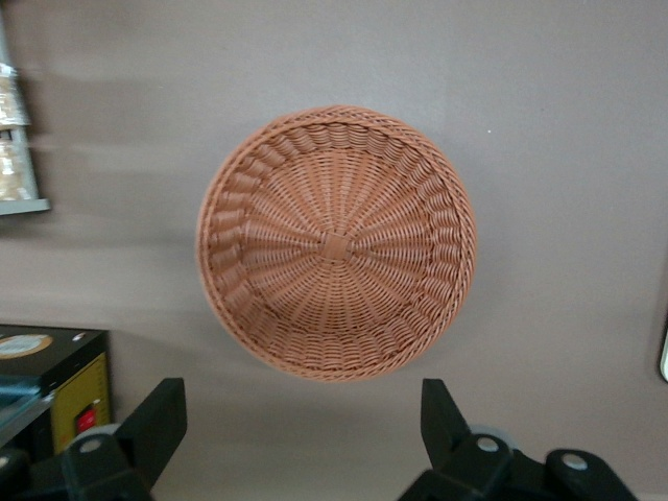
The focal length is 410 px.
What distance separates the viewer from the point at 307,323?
0.483 metres

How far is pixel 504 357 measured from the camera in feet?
1.662

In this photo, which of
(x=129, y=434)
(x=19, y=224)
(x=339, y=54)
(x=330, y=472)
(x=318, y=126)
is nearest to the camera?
(x=129, y=434)

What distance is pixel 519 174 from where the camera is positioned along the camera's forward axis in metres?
0.460

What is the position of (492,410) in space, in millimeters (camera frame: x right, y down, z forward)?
(201, 200, 522)

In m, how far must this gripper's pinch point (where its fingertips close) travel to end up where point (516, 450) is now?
0.081

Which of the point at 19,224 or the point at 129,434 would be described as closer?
the point at 129,434

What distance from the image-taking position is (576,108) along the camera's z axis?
44.6cm

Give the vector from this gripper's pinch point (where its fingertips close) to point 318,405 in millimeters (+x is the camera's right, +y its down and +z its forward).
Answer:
(-11, 140, 357)

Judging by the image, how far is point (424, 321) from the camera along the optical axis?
17.75 inches

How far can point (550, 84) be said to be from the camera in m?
0.440

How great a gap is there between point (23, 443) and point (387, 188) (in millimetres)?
433

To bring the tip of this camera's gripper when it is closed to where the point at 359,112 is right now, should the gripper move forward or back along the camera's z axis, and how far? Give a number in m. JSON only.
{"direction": "forward", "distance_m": 0.230}

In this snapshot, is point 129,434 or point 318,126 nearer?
point 129,434

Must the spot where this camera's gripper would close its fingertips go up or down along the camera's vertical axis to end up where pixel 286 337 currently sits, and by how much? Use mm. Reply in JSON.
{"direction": "down", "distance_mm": 42}

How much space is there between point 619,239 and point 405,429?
0.351 m

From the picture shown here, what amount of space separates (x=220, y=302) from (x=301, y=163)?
6.88 inches

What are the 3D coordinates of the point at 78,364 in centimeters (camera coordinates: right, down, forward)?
(-28.1, 11.8, 43.8)

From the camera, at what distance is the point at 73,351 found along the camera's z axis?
17.06 inches

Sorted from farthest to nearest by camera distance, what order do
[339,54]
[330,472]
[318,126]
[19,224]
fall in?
[330,472] > [19,224] > [339,54] > [318,126]

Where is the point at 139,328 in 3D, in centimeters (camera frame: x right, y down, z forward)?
(-24.5, 9.0, 49.9)

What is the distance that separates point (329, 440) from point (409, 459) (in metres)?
0.111

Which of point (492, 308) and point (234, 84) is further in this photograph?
point (492, 308)

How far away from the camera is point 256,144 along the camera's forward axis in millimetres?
401

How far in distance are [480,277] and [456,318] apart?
5.9 cm

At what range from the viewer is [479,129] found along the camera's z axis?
0.450 metres

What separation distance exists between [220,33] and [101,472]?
448mm
